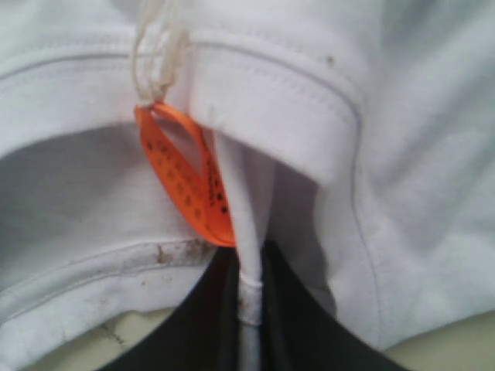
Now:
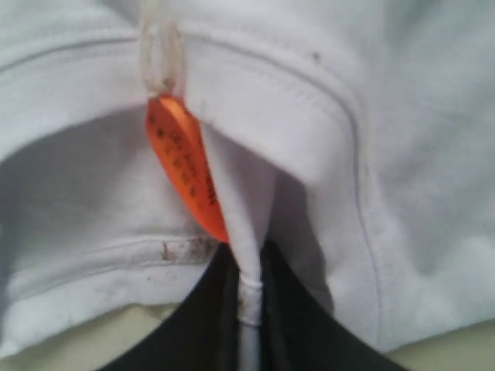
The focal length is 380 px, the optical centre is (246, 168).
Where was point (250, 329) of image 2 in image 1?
moved
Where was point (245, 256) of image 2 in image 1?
moved
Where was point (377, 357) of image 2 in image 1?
on the gripper
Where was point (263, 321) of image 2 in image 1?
on the gripper
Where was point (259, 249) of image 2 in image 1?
on the gripper
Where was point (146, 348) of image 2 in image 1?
on the gripper
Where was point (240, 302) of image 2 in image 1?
on the gripper
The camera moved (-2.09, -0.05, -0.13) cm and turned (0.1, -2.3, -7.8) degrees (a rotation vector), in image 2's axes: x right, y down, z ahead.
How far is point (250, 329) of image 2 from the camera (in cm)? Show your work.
In image 1: it moved, so can't triangulate
Depth ~ 9.0 cm
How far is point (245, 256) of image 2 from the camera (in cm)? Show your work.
In image 1: it moved, so can't triangulate
Depth ~ 10.0 cm
